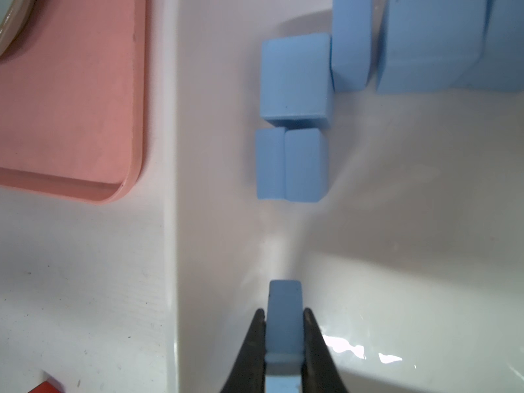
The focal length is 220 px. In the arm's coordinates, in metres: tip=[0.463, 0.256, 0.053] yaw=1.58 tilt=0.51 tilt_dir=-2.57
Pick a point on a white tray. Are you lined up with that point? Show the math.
White tray: at (413, 220)
Where the gripper would land: (284, 320)
Offset right in the picture ≈ 0.056 m
Offset up in the picture ≈ 0.038 m
Picture right, in the arm's axes = (cos(yaw), sin(yaw)) = (cos(1.58), sin(1.58)) = (-0.009, 1.000)
Picture up, in the arm's axes = (-sin(yaw), cos(yaw)) = (-1.000, -0.009)
Move = offset right * picture right + offset up * picture up = 0.056 * (-0.009, 1.000) + 0.038 * (-1.000, -0.009) = (-0.039, 0.056) m
New position = tip + move = (0.463, 0.256) + (-0.039, 0.056) = (0.424, 0.312) m
Distance to move = sqrt((-0.039)^2 + 0.056^2) = 0.068 m
Lined up (within 0.02 m)? 0.068 >= 0.02, so no
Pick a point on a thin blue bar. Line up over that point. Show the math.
Thin blue bar: at (285, 296)
Where the gripper would land: (284, 320)
Offset right in the picture ≈ 0.000 m
Offset up in the picture ≈ 0.009 m
Picture right, in the arm's axes = (cos(yaw), sin(yaw)) = (cos(1.58), sin(1.58)) = (-0.009, 1.000)
Picture up, in the arm's axes = (-sin(yaw), cos(yaw)) = (-1.000, -0.009)
Move = offset right * picture right + offset up * picture up = 0.000 * (-0.009, 1.000) + 0.009 * (-1.000, -0.009) = (-0.009, 0.000) m
New position = tip + move = (0.463, 0.256) + (-0.009, 0.000) = (0.454, 0.256) m
Distance to move = sqrt((-0.009)^2 + 0.000^2) = 0.009 m
Lined up already (within 0.02 m)? 0.009 < 0.02, so yes
